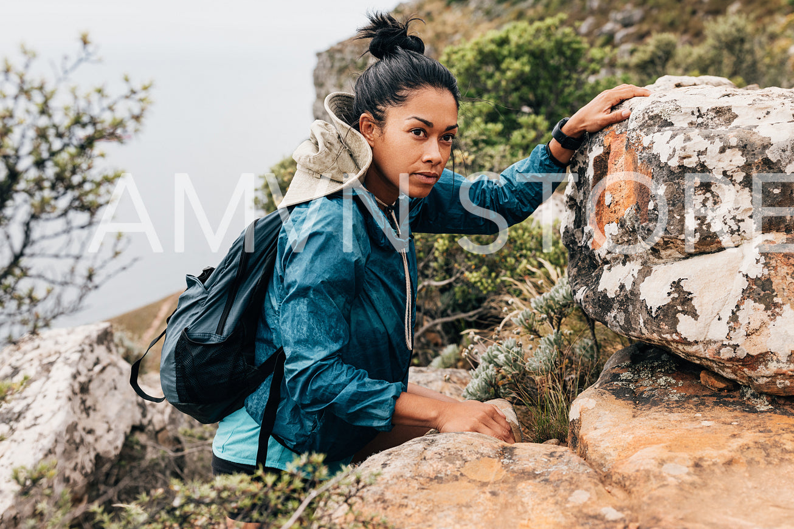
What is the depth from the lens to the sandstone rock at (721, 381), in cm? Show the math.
Edge pixels: (700, 371), (738, 389)
Physical size parallel to the image plane ≈ 18.5 cm
Apparent size = √((738 - 700)² + (389 - 371)²) = 42 px
Focal length ≈ 520 px
Depth = focal length × physical size / apparent size = 520 × 18.5 / 42 = 229.0 cm
